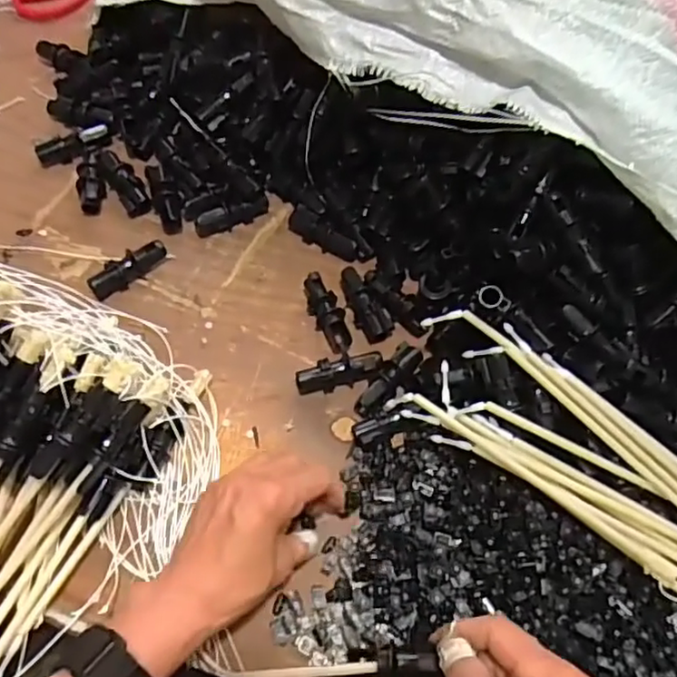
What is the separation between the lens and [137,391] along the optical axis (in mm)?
391

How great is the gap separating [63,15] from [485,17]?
1.550 feet

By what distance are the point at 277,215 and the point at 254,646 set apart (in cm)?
35.1

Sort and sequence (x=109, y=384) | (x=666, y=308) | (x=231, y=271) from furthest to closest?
(x=231, y=271) → (x=666, y=308) → (x=109, y=384)

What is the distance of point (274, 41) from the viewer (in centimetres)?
51.8

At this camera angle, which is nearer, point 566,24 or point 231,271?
point 566,24

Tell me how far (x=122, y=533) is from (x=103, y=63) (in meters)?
0.436

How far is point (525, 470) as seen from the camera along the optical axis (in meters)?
0.423

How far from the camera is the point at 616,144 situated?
1.396 feet

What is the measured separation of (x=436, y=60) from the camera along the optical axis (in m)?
0.461

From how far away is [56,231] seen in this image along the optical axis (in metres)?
0.532

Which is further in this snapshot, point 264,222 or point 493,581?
point 264,222

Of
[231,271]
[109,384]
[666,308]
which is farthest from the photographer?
[231,271]

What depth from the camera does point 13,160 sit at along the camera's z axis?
1.857ft

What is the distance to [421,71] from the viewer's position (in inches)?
18.14

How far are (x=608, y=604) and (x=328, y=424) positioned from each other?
0.221 m

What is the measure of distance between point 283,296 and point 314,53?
0.633 feet

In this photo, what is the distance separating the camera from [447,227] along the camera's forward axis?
19.16 inches

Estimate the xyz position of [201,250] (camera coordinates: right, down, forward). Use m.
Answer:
(-0.118, -0.077, 0.535)

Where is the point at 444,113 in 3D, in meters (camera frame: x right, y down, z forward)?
(0.079, -0.169, 0.464)

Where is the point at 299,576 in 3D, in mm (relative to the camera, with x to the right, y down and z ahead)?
(-26, 158, 409)

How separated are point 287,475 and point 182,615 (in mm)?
96
